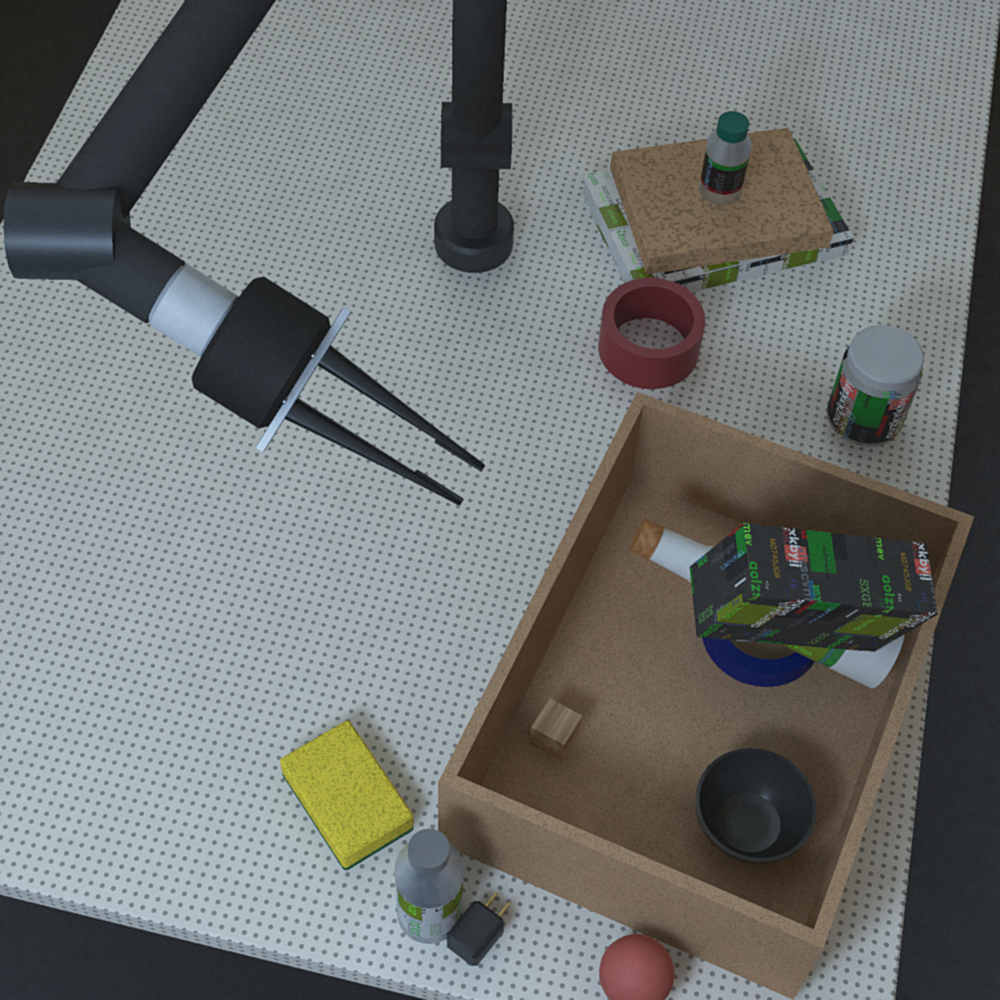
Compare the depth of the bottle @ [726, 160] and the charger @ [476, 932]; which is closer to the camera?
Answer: the charger
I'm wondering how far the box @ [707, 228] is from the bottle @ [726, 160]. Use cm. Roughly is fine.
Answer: 7 centimetres
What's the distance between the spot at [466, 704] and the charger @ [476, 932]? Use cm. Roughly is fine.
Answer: 21 centimetres
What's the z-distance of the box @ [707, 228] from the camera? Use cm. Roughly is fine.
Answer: 165 centimetres
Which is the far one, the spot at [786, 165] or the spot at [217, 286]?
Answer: the spot at [786, 165]
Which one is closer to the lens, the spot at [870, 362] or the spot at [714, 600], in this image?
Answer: the spot at [714, 600]
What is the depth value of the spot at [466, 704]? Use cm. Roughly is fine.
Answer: 142 centimetres
